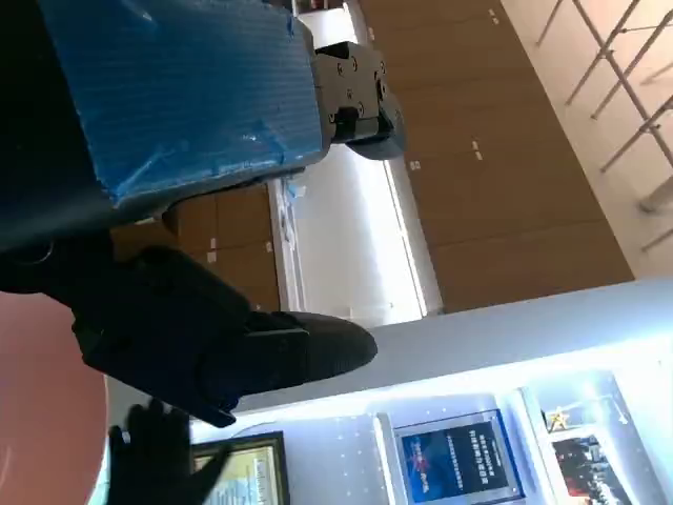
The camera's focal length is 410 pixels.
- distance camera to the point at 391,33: 246.2 cm.
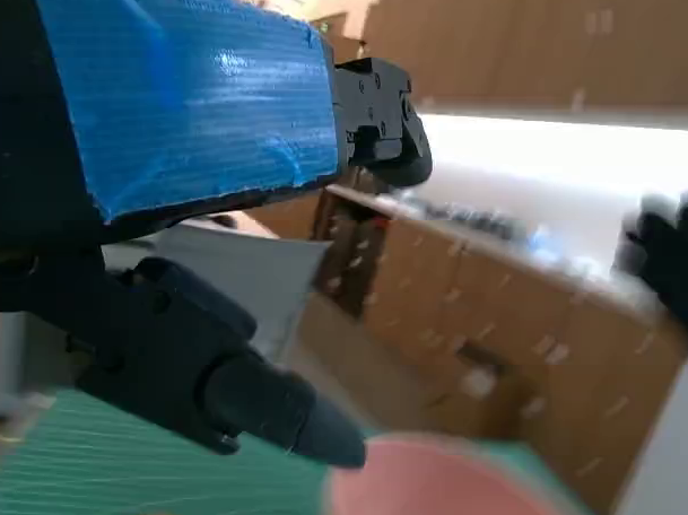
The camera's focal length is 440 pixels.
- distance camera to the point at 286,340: 128.1 cm.
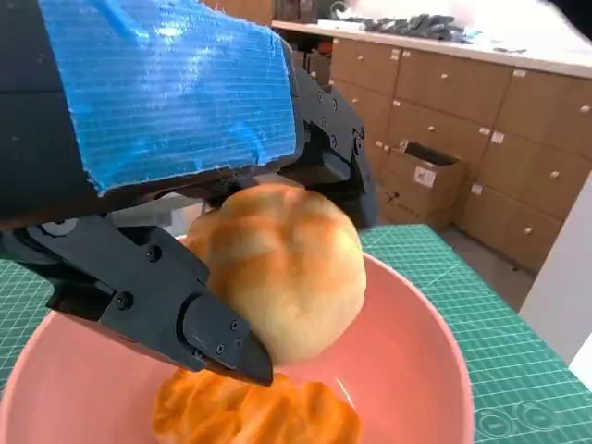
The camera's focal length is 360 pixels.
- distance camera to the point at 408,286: 22.7 cm.
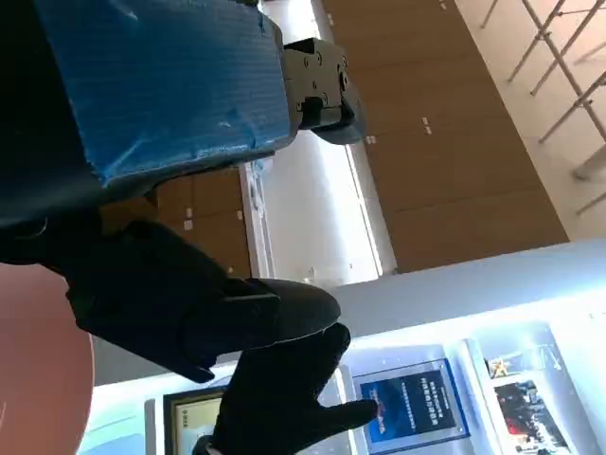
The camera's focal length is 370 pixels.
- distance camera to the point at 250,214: 195.3 cm.
